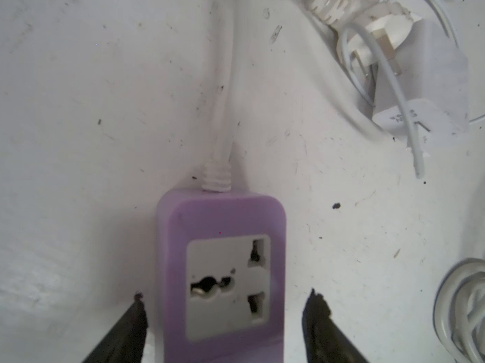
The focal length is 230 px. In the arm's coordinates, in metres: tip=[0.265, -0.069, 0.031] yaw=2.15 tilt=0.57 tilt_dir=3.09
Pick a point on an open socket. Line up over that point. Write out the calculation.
Open socket: at (227, 287)
Spot straight below the gripper: (220, 312)
Error right in the image ~ 0.004 m
Error up in the image ~ 0.009 m
Image right, in the arm's axes = (cos(yaw), sin(yaw)) = (cos(2.15), sin(2.15)) = (-0.547, 0.837)
Image up, in the arm's axes = (-sin(yaw), cos(yaw)) = (-0.837, -0.547)
Move = error right * image right + error up * image up = 0.004 * (-0.547, 0.837) + 0.009 * (-0.837, -0.547) = (-0.010, -0.002) m
Target = tip + move = (0.265, -0.069) + (-0.010, -0.002) = (0.255, -0.071) m
Distance to move = sqrt((-0.010)**2 + (-0.002)**2) = 0.010 m
Lined up to begin with (within 0.02 m)? 0.010 < 0.02, so yes
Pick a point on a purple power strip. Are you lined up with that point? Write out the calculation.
Purple power strip: at (215, 219)
Spot straight below the gripper: (220, 312)
Error right in the image ~ -0.003 m
Error up in the image ~ 0.036 m
Image right, in the arm's axes = (cos(yaw), sin(yaw)) = (cos(2.15), sin(2.15)) = (-0.547, 0.837)
Image up, in the arm's axes = (-sin(yaw), cos(yaw)) = (-0.837, -0.547)
Move = error right * image right + error up * image up = -0.003 * (-0.547, 0.837) + 0.036 * (-0.837, -0.547) = (-0.028, -0.022) m
Target = tip + move = (0.265, -0.069) + (-0.028, -0.022) = (0.237, -0.091) m
Distance to move = sqrt((-0.028)**2 + (-0.022)**2) = 0.036 m
Lined up (within 0.02 m)? 0.036 >= 0.02, so no
